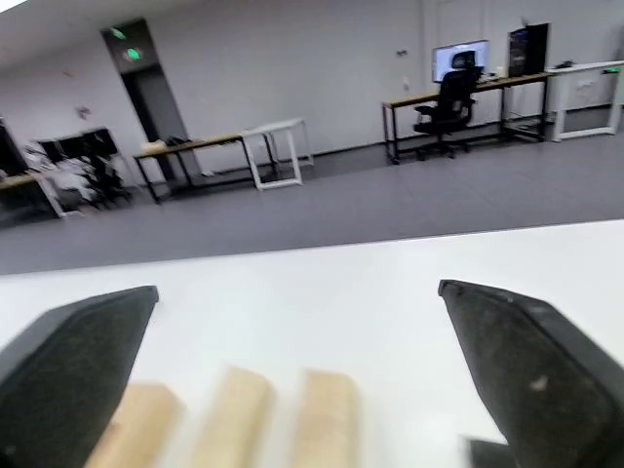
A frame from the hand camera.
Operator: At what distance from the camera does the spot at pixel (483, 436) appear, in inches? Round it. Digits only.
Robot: 7
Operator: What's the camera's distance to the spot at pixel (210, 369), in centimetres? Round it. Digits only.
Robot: 27
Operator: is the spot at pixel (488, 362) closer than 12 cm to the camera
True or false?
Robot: True
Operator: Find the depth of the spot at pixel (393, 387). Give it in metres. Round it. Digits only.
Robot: 0.22
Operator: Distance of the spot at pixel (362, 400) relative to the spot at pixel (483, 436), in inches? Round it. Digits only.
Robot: 3
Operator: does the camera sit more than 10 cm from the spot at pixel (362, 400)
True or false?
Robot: True
